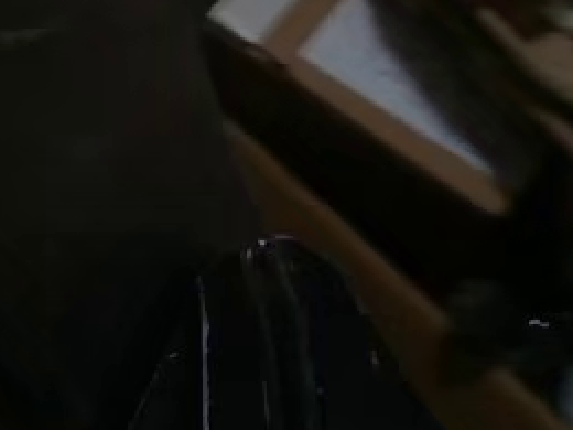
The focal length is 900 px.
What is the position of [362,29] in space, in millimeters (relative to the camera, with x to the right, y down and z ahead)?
(37, -92, 437)

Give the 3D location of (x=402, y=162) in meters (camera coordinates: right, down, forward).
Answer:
(0.054, -0.026, 0.428)

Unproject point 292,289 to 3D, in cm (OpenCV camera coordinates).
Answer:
(0.0, 0.7, 8.9)

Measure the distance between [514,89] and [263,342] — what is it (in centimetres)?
32.9

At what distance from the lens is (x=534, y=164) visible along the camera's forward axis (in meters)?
0.428

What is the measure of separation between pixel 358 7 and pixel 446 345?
0.541 feet

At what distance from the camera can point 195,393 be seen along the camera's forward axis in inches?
3.07

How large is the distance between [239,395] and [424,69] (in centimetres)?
37.4

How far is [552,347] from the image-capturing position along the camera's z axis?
16.79 inches

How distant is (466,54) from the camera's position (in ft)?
1.325

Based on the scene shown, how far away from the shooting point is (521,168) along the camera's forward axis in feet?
1.397

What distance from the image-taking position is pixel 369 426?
7.8cm

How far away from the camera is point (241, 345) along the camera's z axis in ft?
0.271

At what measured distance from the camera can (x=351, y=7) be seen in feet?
1.443

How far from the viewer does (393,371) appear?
3.43 inches

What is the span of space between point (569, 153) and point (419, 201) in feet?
0.279

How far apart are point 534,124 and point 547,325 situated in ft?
0.309
